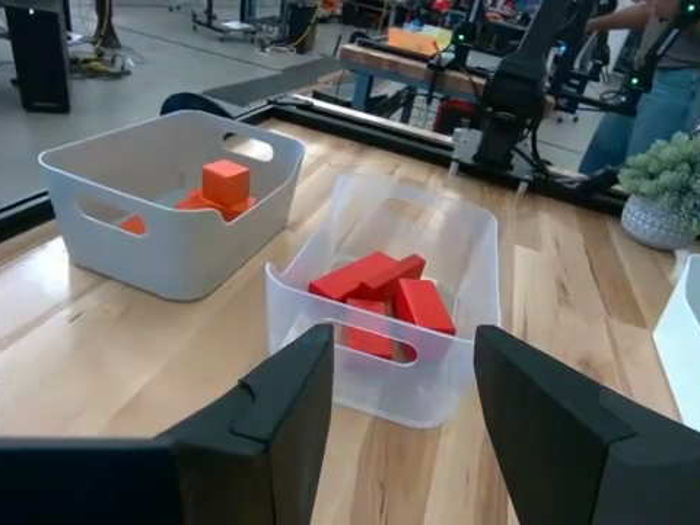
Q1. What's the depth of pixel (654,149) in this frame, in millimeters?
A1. I'd say 597 millimeters.

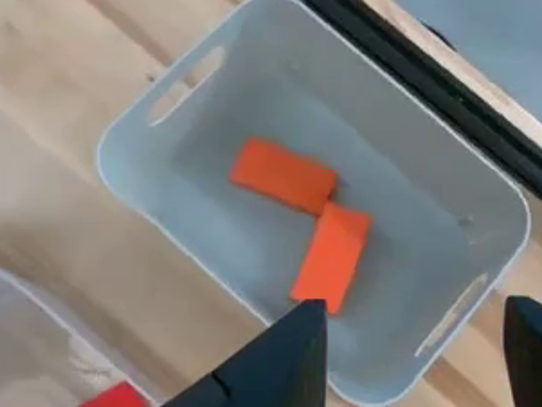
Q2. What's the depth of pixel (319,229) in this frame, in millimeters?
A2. I'd say 339 millimeters.

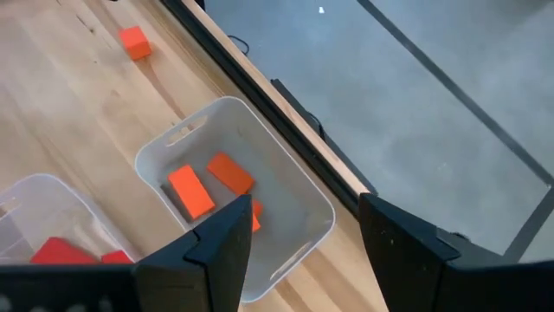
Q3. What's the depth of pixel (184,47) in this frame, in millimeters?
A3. I'd say 432 millimeters.

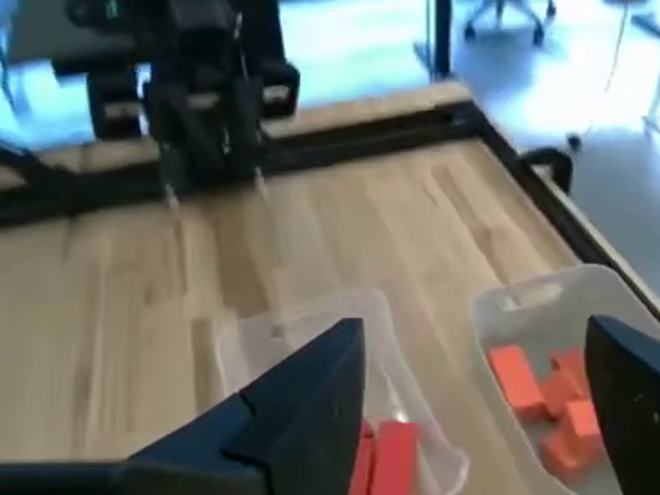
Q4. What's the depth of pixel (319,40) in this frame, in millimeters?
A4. I'd say 3381 millimeters.

